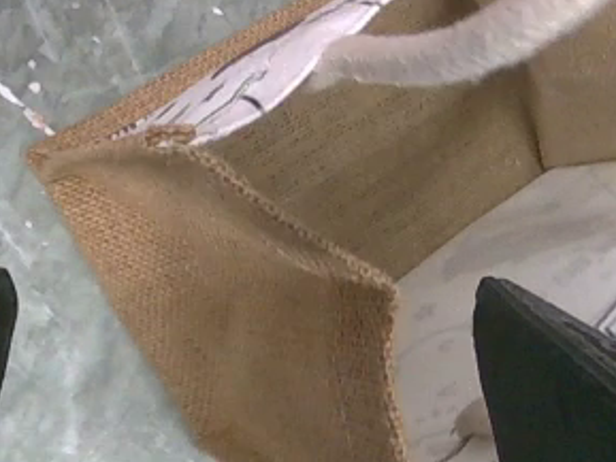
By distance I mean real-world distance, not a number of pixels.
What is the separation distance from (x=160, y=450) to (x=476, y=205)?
7.09 inches

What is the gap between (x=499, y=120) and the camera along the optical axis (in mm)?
397

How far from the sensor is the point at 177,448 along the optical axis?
13.30 inches

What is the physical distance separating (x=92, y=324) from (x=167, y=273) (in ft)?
0.139

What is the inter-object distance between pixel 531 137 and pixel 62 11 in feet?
0.734

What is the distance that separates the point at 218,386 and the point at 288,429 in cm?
5.3

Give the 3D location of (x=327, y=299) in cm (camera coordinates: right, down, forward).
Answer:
(0.4, 1.7, 21.3)

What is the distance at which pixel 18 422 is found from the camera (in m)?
0.309

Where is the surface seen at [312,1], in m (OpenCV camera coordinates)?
(0.002, -0.098, 0.351)

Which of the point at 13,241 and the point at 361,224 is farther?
the point at 361,224

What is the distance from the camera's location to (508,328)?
133mm

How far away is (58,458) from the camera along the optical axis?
317mm

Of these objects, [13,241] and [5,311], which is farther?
[13,241]

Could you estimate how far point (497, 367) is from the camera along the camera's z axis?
5.36 inches

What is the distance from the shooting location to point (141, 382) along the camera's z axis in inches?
13.00

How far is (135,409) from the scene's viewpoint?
32.9cm

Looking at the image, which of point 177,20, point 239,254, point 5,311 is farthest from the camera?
point 177,20

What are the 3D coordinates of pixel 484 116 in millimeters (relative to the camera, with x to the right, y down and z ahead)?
(82, -54, 394)

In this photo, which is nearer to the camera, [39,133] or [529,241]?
[39,133]

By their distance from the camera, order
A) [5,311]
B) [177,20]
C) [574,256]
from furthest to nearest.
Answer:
[177,20] → [574,256] → [5,311]

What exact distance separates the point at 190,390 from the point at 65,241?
0.245ft

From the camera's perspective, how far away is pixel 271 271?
23.1 cm

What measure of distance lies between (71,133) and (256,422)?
129mm
